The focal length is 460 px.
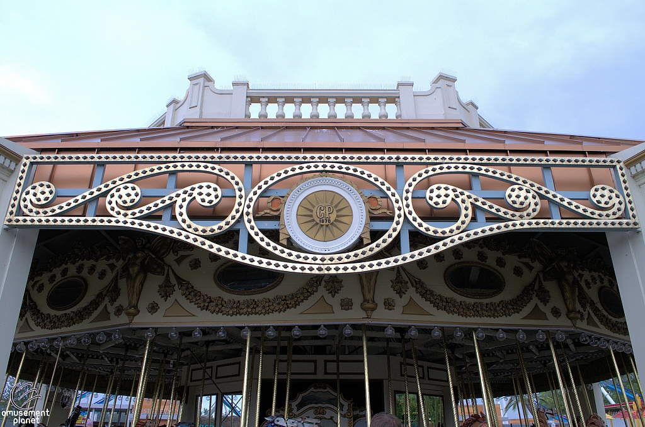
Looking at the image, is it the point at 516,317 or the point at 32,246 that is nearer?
the point at 32,246

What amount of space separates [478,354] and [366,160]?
13.8 ft

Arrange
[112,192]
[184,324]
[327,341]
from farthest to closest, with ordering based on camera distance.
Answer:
[327,341] → [184,324] → [112,192]

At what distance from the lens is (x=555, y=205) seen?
5785 mm

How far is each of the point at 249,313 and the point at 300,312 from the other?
0.86m

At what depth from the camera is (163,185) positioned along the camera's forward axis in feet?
20.7

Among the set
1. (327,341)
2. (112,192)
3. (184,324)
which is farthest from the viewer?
(327,341)

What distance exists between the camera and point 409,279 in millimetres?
7910

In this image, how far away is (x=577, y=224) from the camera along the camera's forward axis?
222 inches

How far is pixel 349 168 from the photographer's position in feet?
19.7

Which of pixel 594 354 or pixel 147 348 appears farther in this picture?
pixel 594 354

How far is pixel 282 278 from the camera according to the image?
25.9ft

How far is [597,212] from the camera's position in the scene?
5750 mm

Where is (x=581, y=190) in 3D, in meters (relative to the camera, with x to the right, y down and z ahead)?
(3.50, -0.32, 6.21)

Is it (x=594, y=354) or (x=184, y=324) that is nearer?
(x=184, y=324)

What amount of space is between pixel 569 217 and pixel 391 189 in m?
2.33

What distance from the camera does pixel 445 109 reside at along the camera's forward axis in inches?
483

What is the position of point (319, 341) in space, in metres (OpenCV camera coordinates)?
(-0.08, 2.98, 10.66)

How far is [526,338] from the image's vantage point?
9.70 metres

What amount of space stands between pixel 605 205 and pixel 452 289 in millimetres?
2886

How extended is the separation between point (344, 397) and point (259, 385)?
3179mm

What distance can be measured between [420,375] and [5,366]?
9108 mm

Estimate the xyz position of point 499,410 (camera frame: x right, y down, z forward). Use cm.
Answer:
(1652, 1844, 4294)
